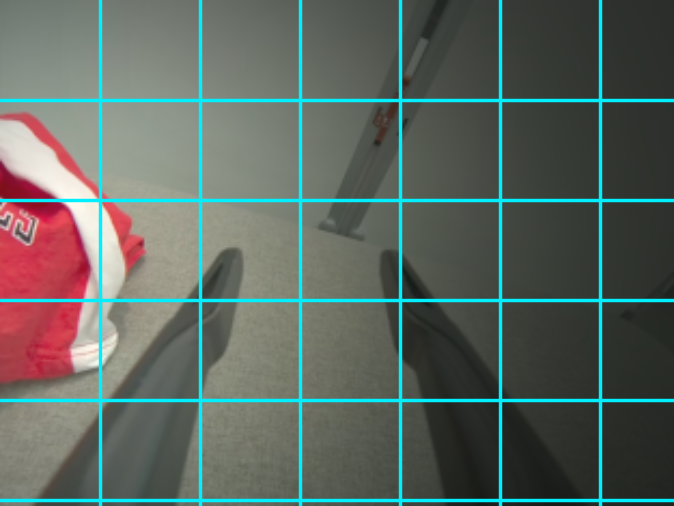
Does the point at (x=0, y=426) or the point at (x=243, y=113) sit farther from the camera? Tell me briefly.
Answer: the point at (x=243, y=113)
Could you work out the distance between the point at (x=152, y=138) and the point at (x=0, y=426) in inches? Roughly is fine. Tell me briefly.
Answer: 24 inches or so.
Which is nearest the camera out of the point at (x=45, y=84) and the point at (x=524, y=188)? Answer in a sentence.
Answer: That's the point at (x=45, y=84).
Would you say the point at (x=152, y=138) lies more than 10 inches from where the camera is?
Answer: Yes.
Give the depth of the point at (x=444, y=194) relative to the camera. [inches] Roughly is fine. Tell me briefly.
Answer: Maybe 31 inches.
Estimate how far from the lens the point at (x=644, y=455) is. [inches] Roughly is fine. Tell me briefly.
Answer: Close to 13 inches.
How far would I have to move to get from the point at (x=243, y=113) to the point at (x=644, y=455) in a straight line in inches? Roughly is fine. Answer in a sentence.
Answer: The distance is about 28 inches.
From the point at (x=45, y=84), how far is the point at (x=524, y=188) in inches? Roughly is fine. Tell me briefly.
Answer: Around 39 inches, point to point.
